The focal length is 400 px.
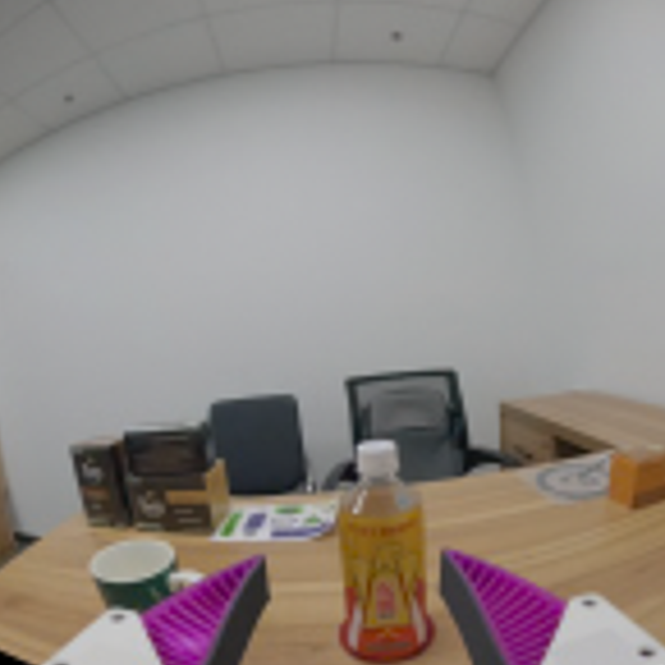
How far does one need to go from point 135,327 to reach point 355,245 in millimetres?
1117

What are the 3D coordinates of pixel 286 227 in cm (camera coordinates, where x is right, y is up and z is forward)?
(-21.6, 50.0, 183.1)

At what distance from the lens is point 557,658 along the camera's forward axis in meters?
0.053

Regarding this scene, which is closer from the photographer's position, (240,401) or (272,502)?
(272,502)

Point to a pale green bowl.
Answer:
[135, 570]

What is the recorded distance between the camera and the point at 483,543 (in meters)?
0.430

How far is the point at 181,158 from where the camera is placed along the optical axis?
71.97 inches

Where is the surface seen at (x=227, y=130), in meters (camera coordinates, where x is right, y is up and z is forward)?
(-0.550, 1.072, 1.843)

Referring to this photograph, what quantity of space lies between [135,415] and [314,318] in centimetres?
99.1

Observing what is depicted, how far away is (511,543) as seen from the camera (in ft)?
1.364

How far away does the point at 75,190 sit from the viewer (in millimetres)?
1802

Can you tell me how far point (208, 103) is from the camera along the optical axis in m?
1.849

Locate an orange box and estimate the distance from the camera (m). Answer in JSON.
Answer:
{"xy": [648, 474], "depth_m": 0.418}

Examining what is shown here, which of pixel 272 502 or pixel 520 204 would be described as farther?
pixel 520 204

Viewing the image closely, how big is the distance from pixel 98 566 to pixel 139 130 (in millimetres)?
2246

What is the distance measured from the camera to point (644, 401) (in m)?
1.104

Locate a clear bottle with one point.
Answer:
(387, 561)

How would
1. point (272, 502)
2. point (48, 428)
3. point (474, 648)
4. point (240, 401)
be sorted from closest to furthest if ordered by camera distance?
1. point (474, 648)
2. point (272, 502)
3. point (240, 401)
4. point (48, 428)

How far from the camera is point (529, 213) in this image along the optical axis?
1.883 metres

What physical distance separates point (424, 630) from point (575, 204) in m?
1.760
